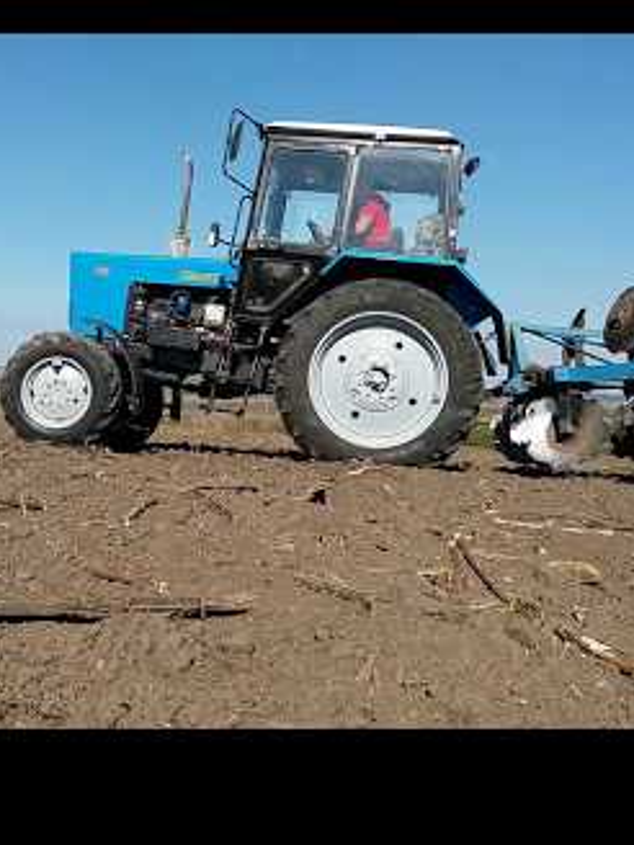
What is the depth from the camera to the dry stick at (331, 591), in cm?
331.8
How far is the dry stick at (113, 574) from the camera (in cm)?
336.7
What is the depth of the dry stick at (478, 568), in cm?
373.8
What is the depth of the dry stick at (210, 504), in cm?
481.6
